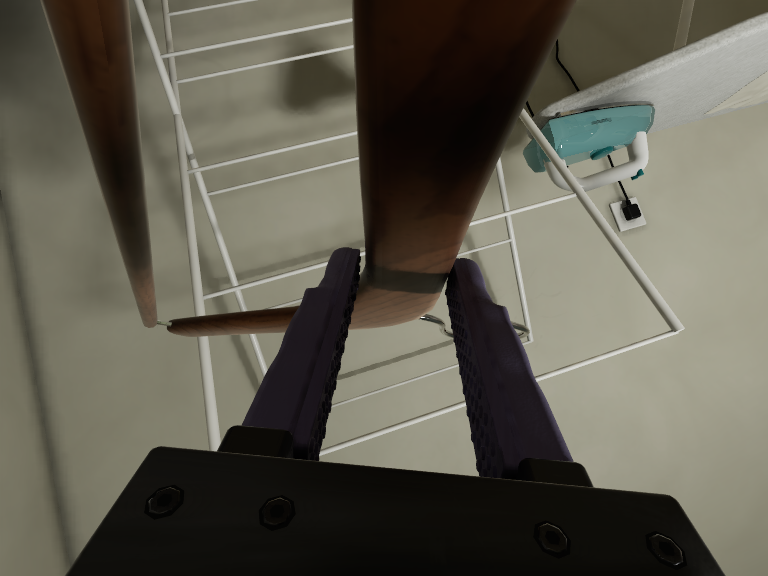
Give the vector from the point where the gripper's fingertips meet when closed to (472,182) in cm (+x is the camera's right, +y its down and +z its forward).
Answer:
(1.1, -1.6, -8.0)

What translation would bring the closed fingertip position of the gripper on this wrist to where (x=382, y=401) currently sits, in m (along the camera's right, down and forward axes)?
(-0.012, 0.285, 0.808)

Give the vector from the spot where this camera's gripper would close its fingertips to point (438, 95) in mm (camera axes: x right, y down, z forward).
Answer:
(0, -24, -104)

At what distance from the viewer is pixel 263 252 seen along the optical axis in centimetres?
100.9

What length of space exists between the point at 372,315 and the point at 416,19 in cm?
17.3

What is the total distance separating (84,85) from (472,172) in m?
0.074

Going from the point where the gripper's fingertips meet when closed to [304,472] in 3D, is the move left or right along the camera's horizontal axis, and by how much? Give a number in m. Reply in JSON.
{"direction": "left", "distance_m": 0.020}

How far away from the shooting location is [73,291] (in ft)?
3.125

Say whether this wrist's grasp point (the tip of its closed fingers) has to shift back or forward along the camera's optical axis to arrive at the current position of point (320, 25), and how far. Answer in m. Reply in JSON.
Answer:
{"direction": "forward", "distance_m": 0.582}

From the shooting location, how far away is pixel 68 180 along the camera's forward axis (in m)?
0.994

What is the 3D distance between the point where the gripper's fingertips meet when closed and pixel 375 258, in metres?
0.032

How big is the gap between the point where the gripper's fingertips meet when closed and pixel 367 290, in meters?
0.020

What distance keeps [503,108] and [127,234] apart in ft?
0.434

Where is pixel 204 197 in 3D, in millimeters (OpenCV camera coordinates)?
(-342, -172, 759)

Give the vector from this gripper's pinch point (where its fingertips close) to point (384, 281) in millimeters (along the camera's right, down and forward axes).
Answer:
(-8, 4, -8)

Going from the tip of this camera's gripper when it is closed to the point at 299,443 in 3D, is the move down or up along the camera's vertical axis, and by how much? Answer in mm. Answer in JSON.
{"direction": "down", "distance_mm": 37}

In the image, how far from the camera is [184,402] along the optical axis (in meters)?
0.935

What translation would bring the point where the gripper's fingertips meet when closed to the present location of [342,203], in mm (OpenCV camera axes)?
(-118, -215, 881)

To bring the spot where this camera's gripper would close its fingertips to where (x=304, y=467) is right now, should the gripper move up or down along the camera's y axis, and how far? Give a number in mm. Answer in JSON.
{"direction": "down", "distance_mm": 34}

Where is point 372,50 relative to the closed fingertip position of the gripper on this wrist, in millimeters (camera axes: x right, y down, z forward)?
(-10, -28, -109)
